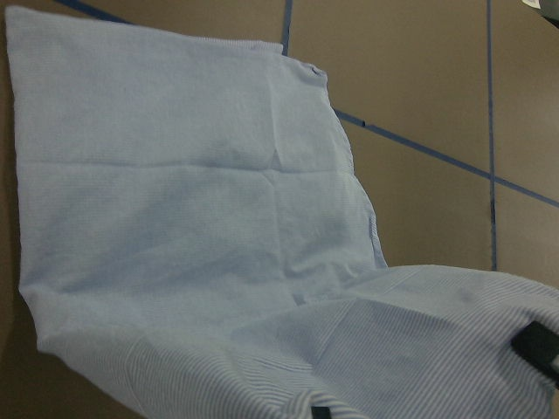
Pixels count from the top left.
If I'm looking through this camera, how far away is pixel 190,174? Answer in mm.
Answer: 396
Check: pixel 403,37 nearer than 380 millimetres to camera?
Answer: No
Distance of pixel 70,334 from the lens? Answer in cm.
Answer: 28.2
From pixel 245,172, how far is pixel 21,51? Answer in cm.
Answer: 22.2
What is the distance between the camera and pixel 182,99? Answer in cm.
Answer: 40.5
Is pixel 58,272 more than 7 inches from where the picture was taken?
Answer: Yes
